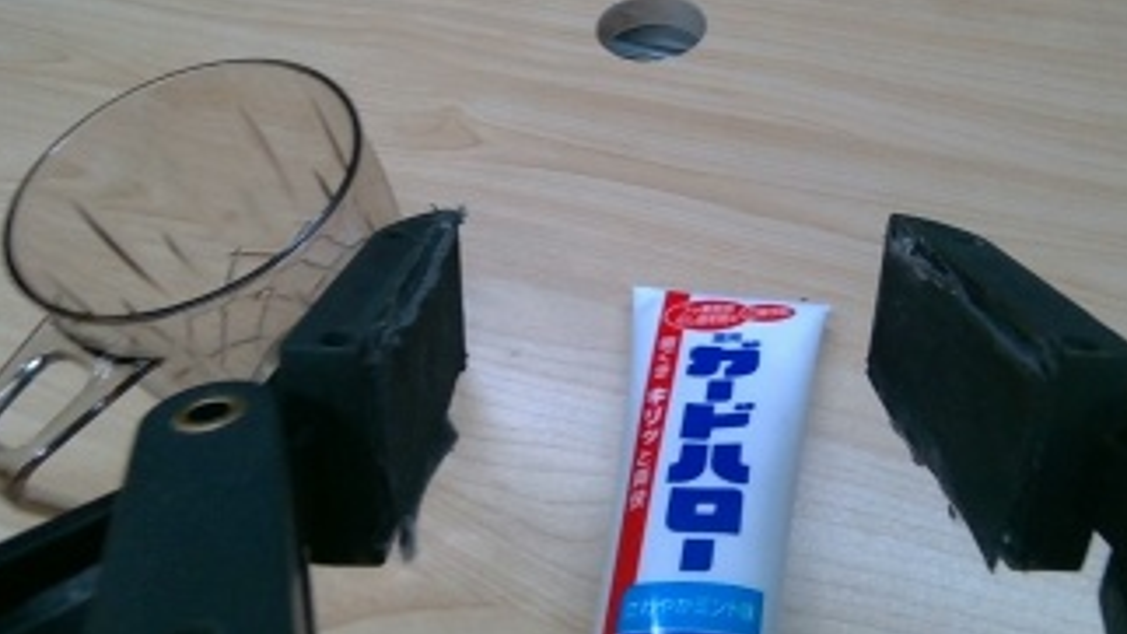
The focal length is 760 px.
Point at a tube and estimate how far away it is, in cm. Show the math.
Location: (708, 481)
Opposite edges: (626, 472), (792, 491)
Size in the image = √((792 − 626)² + (491 − 472)²) = 167 px
Real size ≈ 4.1 cm
Depth = focal length × real size ÷ size in the image = 760 × 4.1 ÷ 167 = 18.7 cm
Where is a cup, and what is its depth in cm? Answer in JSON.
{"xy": [176, 243], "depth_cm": 21.0}
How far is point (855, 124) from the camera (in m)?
0.296
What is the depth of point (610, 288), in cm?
25.8
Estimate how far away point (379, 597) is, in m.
0.203
